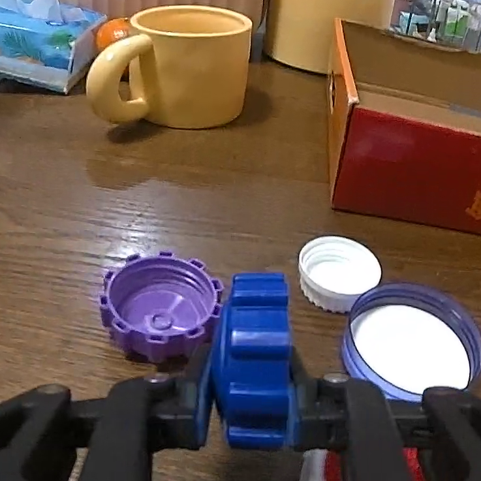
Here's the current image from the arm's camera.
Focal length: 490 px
If the dark blue toothed cap @ x=254, y=358 should be pushed away from the lilac-rimmed lid, do the fingers go on its left or right side in the camera image? Return JSON. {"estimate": "right"}
If the lilac-rimmed lid got shoved toward the yellow mug, would it move to the right from the camera's view? Return JSON. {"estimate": "no"}
Were the purple toothed cap @ x=159, y=307 and the dark blue toothed cap @ x=254, y=358 swapped, would the camera then see the purple toothed cap @ x=159, y=307 to the left or right of the dark blue toothed cap @ x=254, y=358? Return JSON. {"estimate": "right"}
In photo terms, if a rope tied to the white cap @ x=339, y=273 is pulled rightwards, does the white cap @ x=339, y=273 move away from the centre or toward the centre? Return JSON. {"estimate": "away from the centre"}
With +z pointing forward from the camera, does the purple toothed cap @ x=159, y=307 have the greater z coordinate compared with the dark blue toothed cap @ x=254, y=358? Return JSON. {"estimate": "yes"}
If this photo were turned upside down, which would then appear higher in it: the lilac-rimmed lid or the yellow mug? Return JSON. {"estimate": "the lilac-rimmed lid"}
